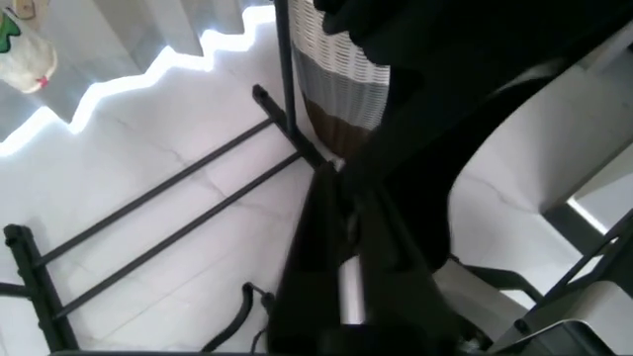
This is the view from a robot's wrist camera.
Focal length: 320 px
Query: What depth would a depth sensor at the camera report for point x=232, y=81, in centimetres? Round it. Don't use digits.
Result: One hundred centimetres.
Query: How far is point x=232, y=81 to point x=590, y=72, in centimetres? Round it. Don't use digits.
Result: One hundred twenty-three centimetres.
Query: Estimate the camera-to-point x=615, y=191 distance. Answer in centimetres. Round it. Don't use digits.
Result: Eighty-two centimetres.
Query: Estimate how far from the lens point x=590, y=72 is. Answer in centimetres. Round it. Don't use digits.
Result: One hundred twelve centimetres.
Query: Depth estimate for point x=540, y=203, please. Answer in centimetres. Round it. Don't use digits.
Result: Ninety centimetres.
